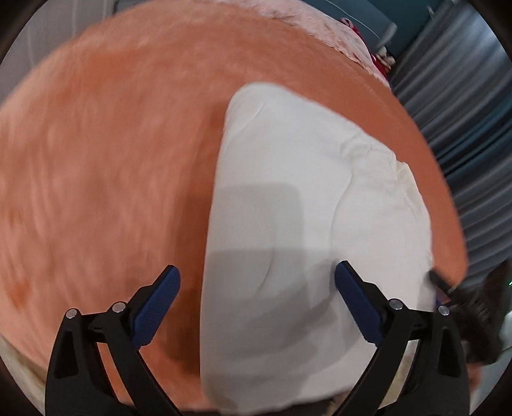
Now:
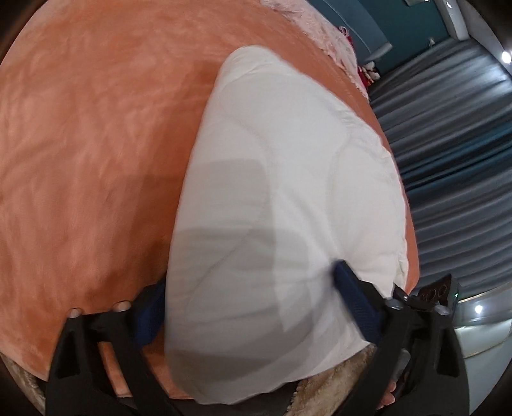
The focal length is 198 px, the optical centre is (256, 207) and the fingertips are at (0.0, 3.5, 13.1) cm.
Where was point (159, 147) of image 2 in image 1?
[183, 208]
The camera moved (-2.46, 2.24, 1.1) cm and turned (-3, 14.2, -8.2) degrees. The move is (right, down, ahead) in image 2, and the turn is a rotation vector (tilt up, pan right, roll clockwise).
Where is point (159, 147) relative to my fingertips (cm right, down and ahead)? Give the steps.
Match in image 1: (183, 208)
Lens distortion: too large to triangulate
Depth ≈ 11.6 cm
Right of the camera ≈ -6.5 cm
Down from the camera ≈ -4.0 cm
From the fingertips = (right, down, depth) - fingertips = (-6.5, -4.0, 11.6) - (0.0, 3.5, 13.1) = (-6.5, -7.5, -1.5) cm
Between the fingers? no
